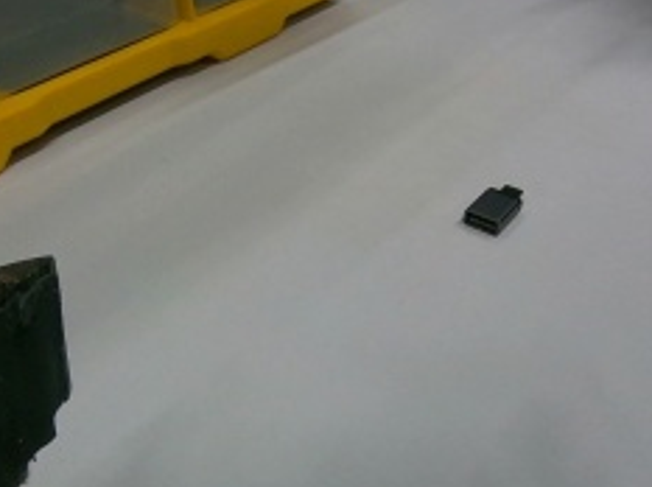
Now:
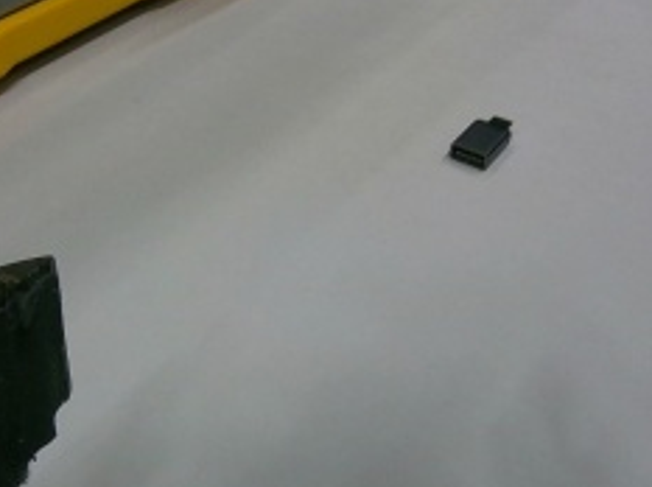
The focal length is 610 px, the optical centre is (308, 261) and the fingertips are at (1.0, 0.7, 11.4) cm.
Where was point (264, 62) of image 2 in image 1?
[286, 129]
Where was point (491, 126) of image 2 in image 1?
[503, 194]
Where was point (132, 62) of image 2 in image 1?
[162, 126]
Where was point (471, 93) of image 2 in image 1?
[483, 163]
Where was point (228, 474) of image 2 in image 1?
out of view
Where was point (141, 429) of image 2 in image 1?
[144, 469]
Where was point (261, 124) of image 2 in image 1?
[282, 187]
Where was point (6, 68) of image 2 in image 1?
[44, 128]
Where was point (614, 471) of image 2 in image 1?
out of view
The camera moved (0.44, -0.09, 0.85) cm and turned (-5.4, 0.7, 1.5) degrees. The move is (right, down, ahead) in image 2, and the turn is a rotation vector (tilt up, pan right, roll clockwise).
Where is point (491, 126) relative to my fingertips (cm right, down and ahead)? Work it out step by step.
In image 1: (503, 194)
Lens distortion: small
Without the rotation = (503, 194) rotated by (5.4, -0.7, -1.5) degrees = (495, 130)
Disparity in x = 495 - 491 = 4 px, too small to triangulate
Depth by eye ≈ 21.9 cm
Right of the camera = (x - centre x) * depth / focal length = (491 - 308) * 21.9 / 610 = 6.6 cm
Down from the camera = (y - centre y) * depth / focal length = (126 - 261) * 21.9 / 610 = -4.8 cm
Offset = (right, down, depth) - fingertips = (6.6, -4.8, 21.9) - (1.0, 0.7, 11.4) = (5.6, -5.5, 10.5) cm
Would closing now pinch that exact spot? no
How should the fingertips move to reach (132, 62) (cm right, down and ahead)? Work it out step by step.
In image 1: (162, 126)
Lens distortion: small
Without the rotation = (162, 126) rotated by (5.4, -0.7, -1.5) degrees = (146, 68)
Disparity in x = 146 - 132 = 14 px
Pixels from centre = 146 - 308 = -162 px
Depth = (focal length * move right - pixels from centre * move ahead) / disparity = (610 * 0.44 - (-162) * 0.85) / 14 = (268.4 - (-137.7)) / 14 = 406.1 / 14 = 29.0 cm
Right of the camera = (x - centre x) * depth / focal length = (132 - 308) * 29.0 / 610 = -8.4 cm
Down from the camera = (y - centre y) * depth / focal length = (62 - 261) * 29.0 / 610 = -9.5 cm
Offset = (right, down, depth) - fingertips = (-8.4, -9.5, 29.0) - (1.0, 0.7, 11.4) = (-9.4, -10.2, 17.6) cm
Would closing now pinch that exact spot? no
